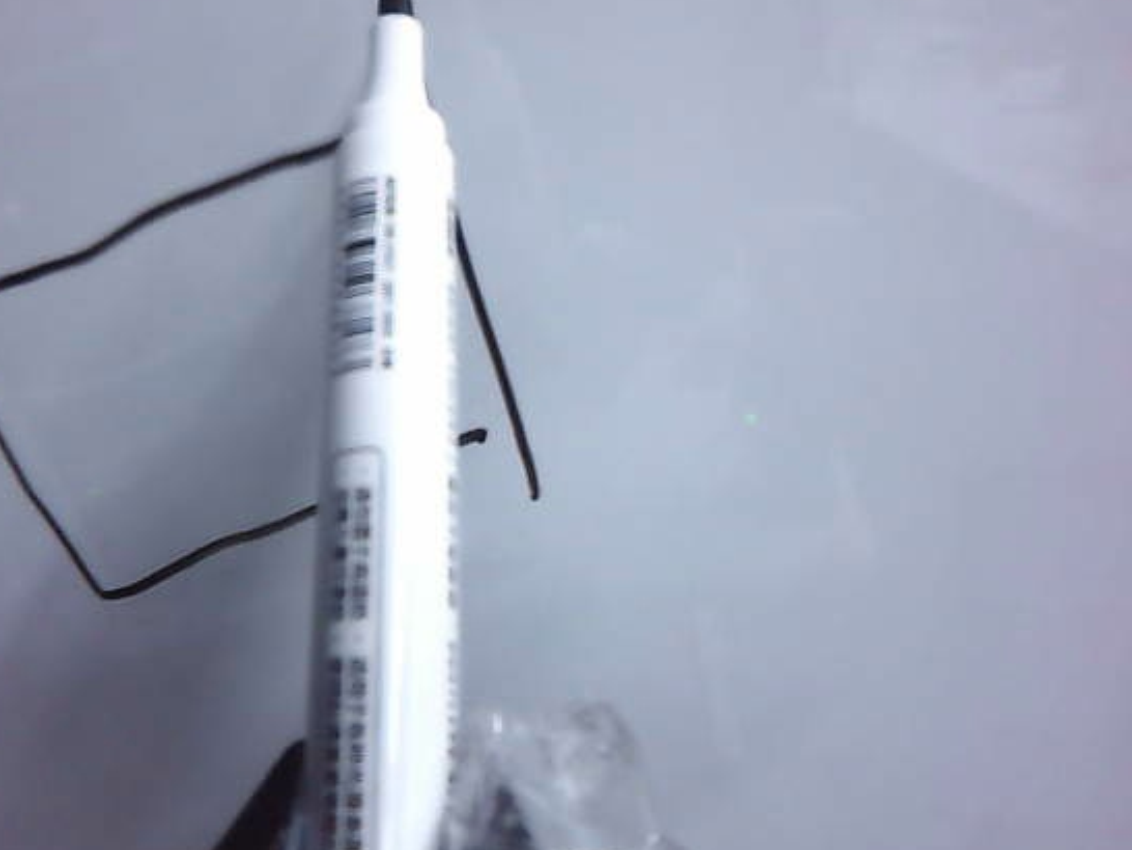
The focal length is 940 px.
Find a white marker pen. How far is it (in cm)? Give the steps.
Location: (386, 419)
Endpoints: (328, 435), (454, 441)
Span in pixels = sqrt((454 - 328)^2 + (441 - 435)^2) = 126 px
True span ≈ 1.4 cm
Distance = focal length * true span / span in pixels = 940 * 1.4 / 126 = 10.4 cm
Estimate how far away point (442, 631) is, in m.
0.098
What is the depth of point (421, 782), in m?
0.089
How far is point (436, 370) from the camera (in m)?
0.107
